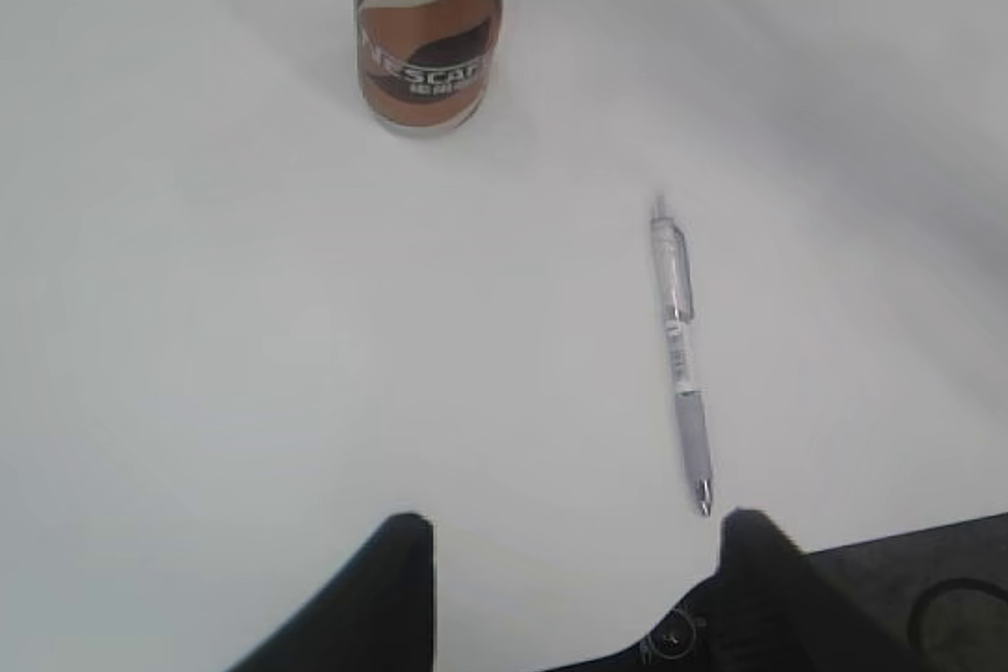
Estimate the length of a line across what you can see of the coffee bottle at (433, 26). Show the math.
True size: about 5.3 cm
Edge pixels: (358, 26), (499, 26)
Size in pixels = 499 - 358 = 141 px
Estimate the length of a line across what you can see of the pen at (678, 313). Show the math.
True size: about 14.9 cm
Edge pixels: (662, 197), (707, 514)
Size in pixels = sqrt((707 - 662)^2 + (514 - 197)^2) = 320 px
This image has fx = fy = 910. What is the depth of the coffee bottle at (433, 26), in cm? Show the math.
Distance from the camera = focal length * true size / size in pixels = 910 * 5.3 / 141 = 34.2 cm
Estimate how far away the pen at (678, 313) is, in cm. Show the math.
Distance from the camera = focal length * true size / size in pixels = 910 * 14.9 / 320 = 42.4 cm
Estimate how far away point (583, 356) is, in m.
0.413
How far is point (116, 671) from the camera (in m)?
0.349
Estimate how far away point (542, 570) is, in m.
0.390
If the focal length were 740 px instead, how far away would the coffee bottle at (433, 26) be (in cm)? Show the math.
Distance from the camera = focal length * true size / size in pixels = 740 * 5.3 / 141 = 27.8 cm
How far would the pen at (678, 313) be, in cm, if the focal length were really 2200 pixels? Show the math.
Distance from the camera = focal length * true size / size in pixels = 2200 * 14.9 / 320 = 102.4 cm
